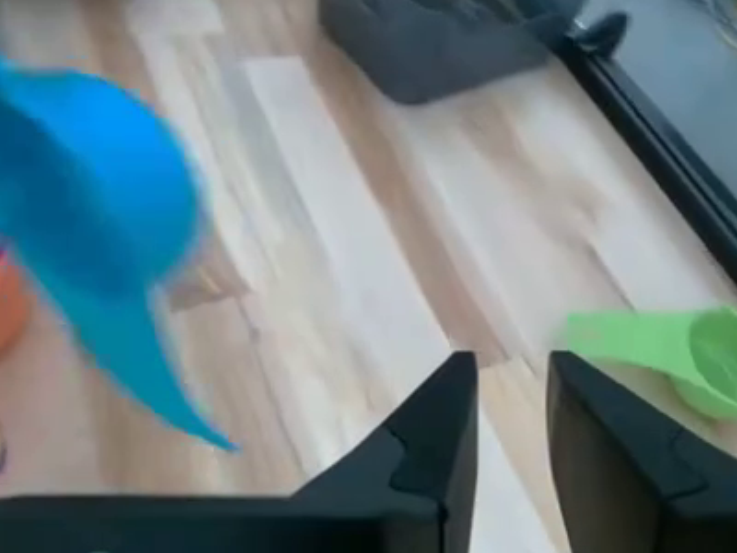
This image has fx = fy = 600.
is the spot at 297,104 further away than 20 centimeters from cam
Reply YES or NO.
YES
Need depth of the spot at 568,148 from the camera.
around 45.5 centimeters
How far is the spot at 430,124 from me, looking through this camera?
around 43.9 centimeters
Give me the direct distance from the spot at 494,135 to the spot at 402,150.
around 7.9 centimeters
